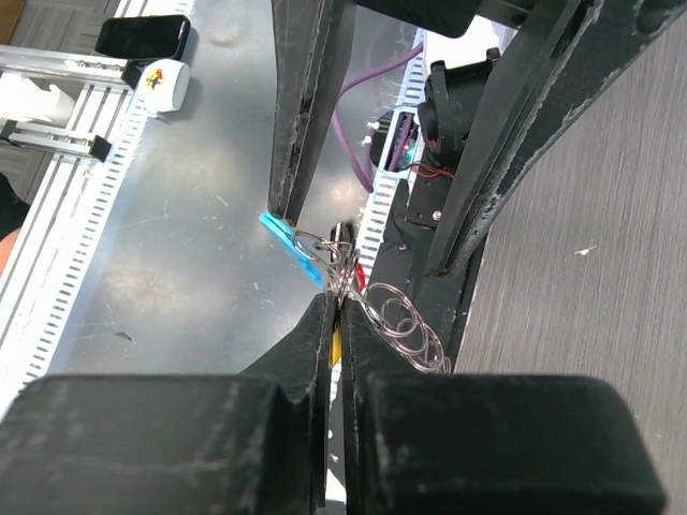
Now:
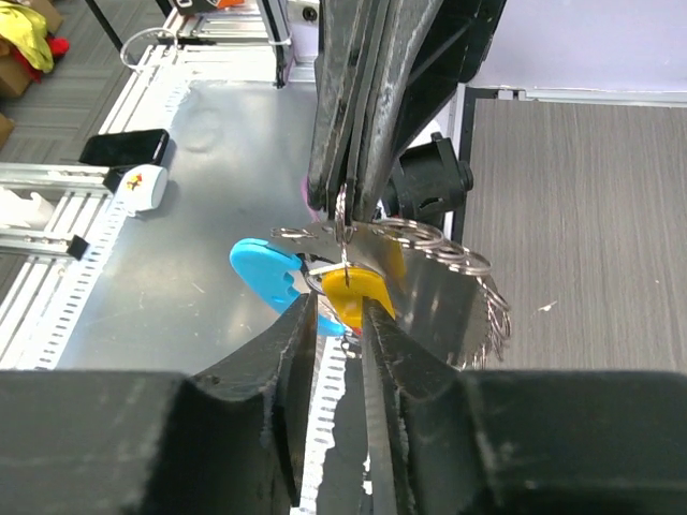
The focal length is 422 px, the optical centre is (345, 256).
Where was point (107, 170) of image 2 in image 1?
[125, 62]
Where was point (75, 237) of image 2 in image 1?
[97, 138]
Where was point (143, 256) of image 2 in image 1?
[166, 162]
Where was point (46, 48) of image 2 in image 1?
out of view
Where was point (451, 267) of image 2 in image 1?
moved
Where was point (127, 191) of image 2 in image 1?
[147, 89]
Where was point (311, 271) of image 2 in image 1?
moved
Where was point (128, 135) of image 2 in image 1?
[145, 21]
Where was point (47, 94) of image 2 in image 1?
out of view
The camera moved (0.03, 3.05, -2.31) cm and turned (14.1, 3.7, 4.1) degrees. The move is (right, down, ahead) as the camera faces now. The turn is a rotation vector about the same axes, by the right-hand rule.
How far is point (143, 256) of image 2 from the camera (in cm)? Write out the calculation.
In image 1: (166, 162)
Lens distortion: small
With the camera's turn undone = (166, 162) rotated by (-14.1, -3.7, -4.1) degrees = (134, 280)
Parallax in y = 280 - 256 = 24 px
Pixels from centre = 280 - 256 = 24 px
Depth = (focal length · move down - pixels from centre · move ahead) / parallax = (422 · 3.05 - 24 · (-2.31)) / 24 = (1287.1 - (-55.44)) / 24 = 1342.54 / 24 = 55.9 cm
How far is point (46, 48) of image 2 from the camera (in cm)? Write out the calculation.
In image 1: out of view, so can't triangulate
Depth by eye ≈ 209.6 cm
